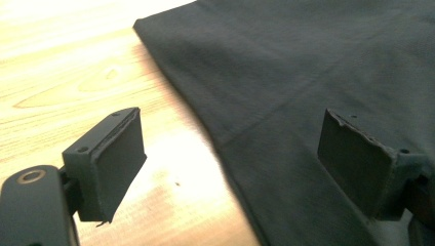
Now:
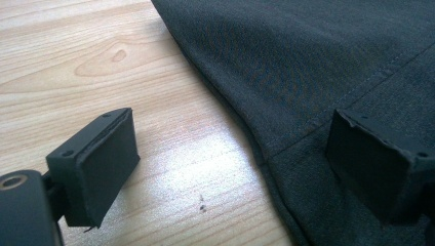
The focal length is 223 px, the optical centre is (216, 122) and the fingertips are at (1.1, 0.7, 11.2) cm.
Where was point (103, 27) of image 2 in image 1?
[97, 50]
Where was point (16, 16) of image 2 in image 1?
[27, 44]
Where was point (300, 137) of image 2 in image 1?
[245, 129]
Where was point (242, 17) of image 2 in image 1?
[205, 42]
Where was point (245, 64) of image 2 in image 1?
[208, 76]
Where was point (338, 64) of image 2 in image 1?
[277, 74]
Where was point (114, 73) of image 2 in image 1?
[109, 88]
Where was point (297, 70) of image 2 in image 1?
[246, 79]
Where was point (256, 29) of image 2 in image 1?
[216, 50]
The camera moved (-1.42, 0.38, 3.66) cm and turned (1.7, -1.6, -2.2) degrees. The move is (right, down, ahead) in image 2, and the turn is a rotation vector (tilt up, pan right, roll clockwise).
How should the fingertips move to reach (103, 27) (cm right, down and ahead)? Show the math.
Same point in image 1: (97, 50)
Lens distortion: small
Corrected for the turn = (97, 50) rotated by (-1.7, 1.6, 2.2) degrees = (109, 54)
Disparity in y = 54 - 27 = 27 px
Pixels from centre = 54 - 122 = -68 px
Depth = (focal length * move down - pixels from centre * move ahead) / disparity = (223 * 0.38 - (-68) * 3.66) / 27 = (84.74 - (-248.88)) / 27 = 333.62 / 27 = 12.4 cm
Right of the camera: about -6.4 cm
Down from the camera: about -5.4 cm
From the fingertips = (right, down, depth) - fingertips = (-6.4, -5.4, 12.4) - (1.1, 0.7, 11.2) = (-7.5, -6.1, 1.2) cm
Would closing now pinch that exact spot? no
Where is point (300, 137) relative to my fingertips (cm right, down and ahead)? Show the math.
Same point in image 1: (245, 129)
Lens distortion: small
Corrected for the turn = (245, 129) rotated by (-1.7, 1.6, 2.2) degrees = (251, 137)
Disparity in x = 251 - 300 = -49 px
Pixels from centre = 251 - 216 = 35 px
Depth = (focal length * move right - pixels from centre * move ahead) / disparity = (223 * (-1.42) - 35 * 3.66) / (-49) = (-316.66 - 128.1) / (-49) = -444.76 / (-49) = 9.1 cm
Right of the camera = (x - centre x) * depth / focal length = (300 - 216) * 9.1 / 223 = 3.4 cm
Down from the camera = (y - centre y) * depth / focal length = (137 - 122) * 9.1 / 223 = 0.6 cm
From the fingertips = (right, down, depth) - fingertips = (3.4, 0.6, 9.1) - (1.1, 0.7, 11.2) = (2.3, -0.1, -2.1) cm
Would closing now pinch that exact spot? maybe
